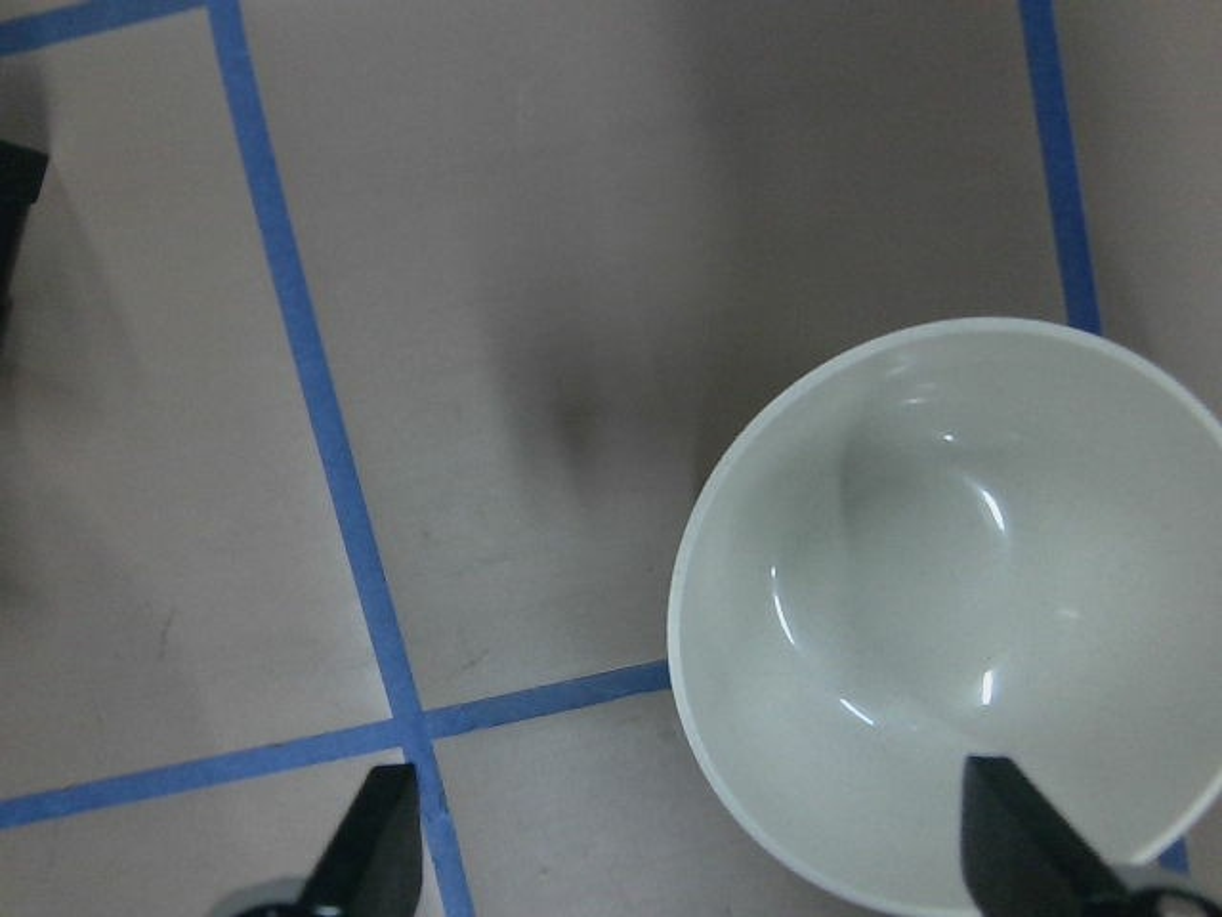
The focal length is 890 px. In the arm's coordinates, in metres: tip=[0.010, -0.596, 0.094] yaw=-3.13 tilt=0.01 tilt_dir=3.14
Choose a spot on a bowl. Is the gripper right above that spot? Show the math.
Bowl: pixel (951, 549)
Spot straight below the gripper: (657, 626)
Offset right in the image: about 0.083 m
Offset up in the image: about 0.021 m
Image right, in the arm's axes = (cos(yaw), sin(yaw)) = (cos(-3.13), sin(-3.13)) = (-1.000, -0.012)
Image up, in the arm's axes = (-sin(yaw), cos(yaw)) = (0.012, -1.000)
Move = offset right * image right + offset up * image up = 0.083 * (-1.000, -0.012) + 0.021 * (0.012, -1.000) = (-0.083, -0.022) m
New position = tip + move = (0.010, -0.596) + (-0.083, -0.022) = (-0.073, -0.618) m
Distance to move = sqrt((-0.083)^2 + (-0.022)^2) = 0.086 m
Lined up (within 0.02 m)? 0.086 >= 0.02, so no
